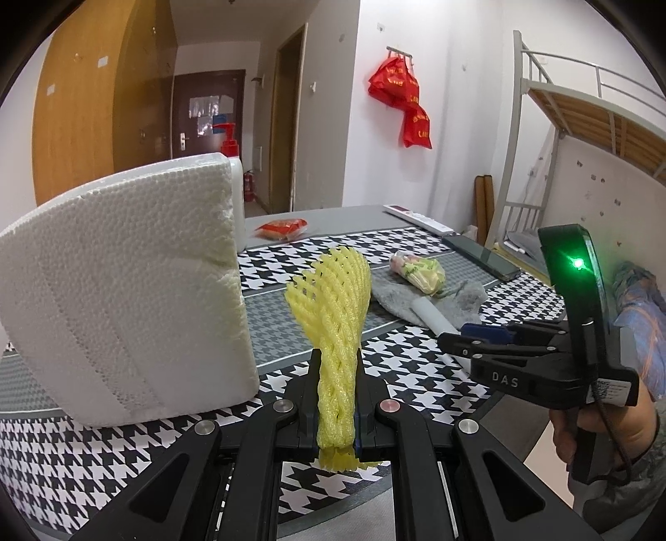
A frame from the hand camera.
The distance from the camera to the spot at pixel column 458, row 160 comes out to 1680 millimeters.
The estimated depth of the spot at pixel column 233, row 145 from the camera is 303 millimeters.
The scene depth at the spot at pixel column 138, row 385 is 117 millimeters.
